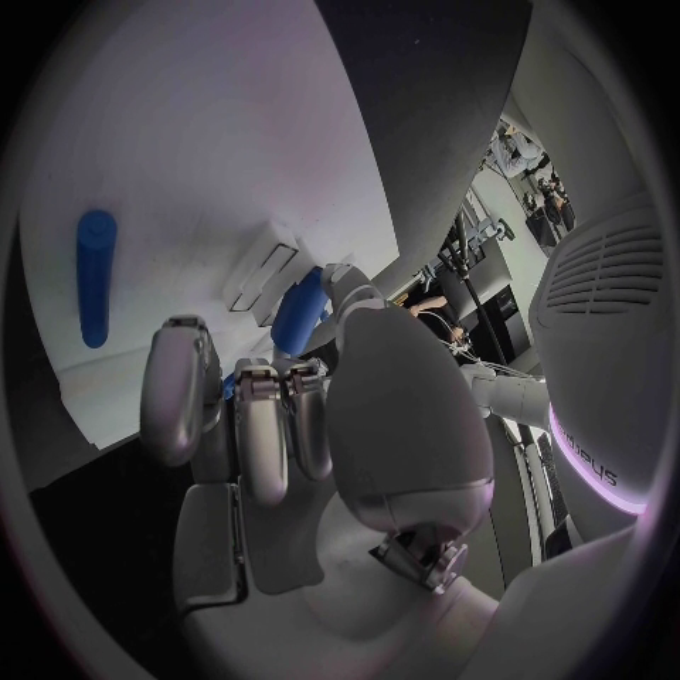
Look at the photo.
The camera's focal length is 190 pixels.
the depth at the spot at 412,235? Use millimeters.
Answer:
283 millimeters
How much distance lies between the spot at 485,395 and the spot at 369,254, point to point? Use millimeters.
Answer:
466 millimeters
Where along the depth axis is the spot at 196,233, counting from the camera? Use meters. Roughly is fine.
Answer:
0.07 meters
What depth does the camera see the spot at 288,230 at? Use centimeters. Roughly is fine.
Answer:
11 centimeters
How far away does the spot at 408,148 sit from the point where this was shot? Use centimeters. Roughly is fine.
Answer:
10 centimeters
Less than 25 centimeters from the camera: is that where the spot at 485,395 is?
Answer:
No
